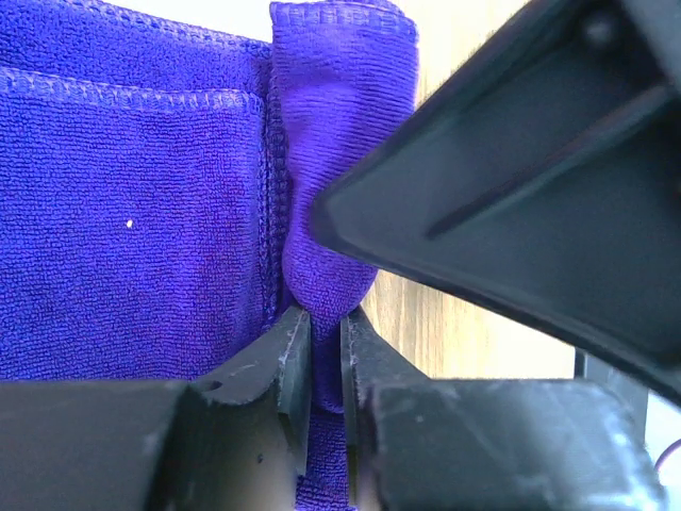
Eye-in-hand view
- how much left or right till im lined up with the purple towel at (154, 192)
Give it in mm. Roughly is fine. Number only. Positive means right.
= -49
